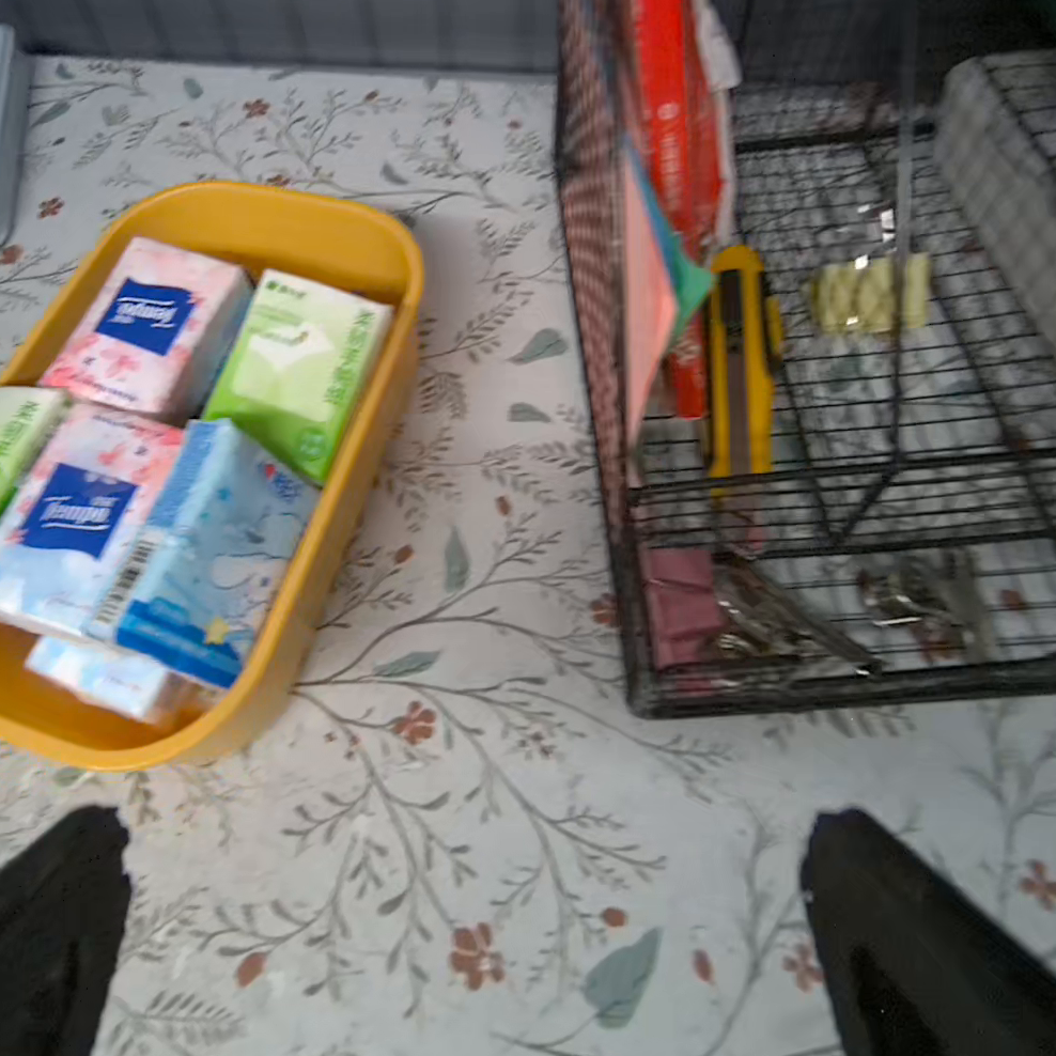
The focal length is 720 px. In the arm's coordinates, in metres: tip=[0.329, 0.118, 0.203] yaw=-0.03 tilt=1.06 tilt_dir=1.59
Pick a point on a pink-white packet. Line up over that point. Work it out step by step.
Pink-white packet: pixel (145, 352)
Going straight down, the gripper lands at: (519, 913)
Offset right in the image ≈ -0.142 m
Offset up in the image ≈ 0.174 m
Image right, in the arm's axes = (cos(yaw), sin(yaw)) = (cos(-0.03), sin(-0.03)) = (1.000, -0.030)
Image up, in the arm's axes = (-sin(yaw), cos(yaw)) = (0.030, 1.000)
Move = offset right · image right + offset up · image up = -0.142 · (1.000, -0.030) + 0.174 · (0.030, 1.000) = (-0.137, 0.178) m
Target = tip + move = (0.329, 0.118) + (-0.137, 0.178) = (0.192, 0.296) m
Distance to move = √((-0.137)² + 0.178²) = 0.225 m
Already lined up (within 0.02 m)? 0.225 ≥ 0.02, so no
